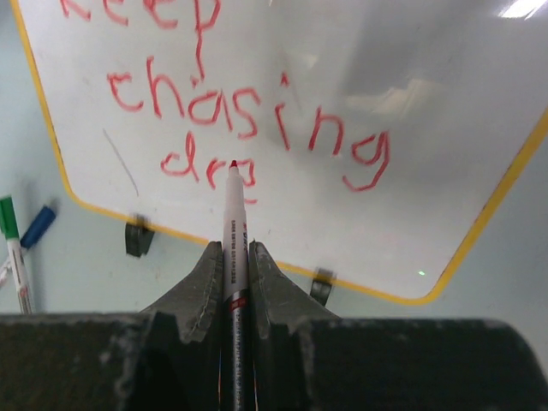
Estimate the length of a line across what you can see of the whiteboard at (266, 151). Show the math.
True size: about 30.9 cm
Edge pixels: (56, 151), (532, 151)
Size in pixels = 532 - 56 = 476 px
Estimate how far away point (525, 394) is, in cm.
3.1
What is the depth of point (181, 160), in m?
0.26
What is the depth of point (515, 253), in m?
0.27
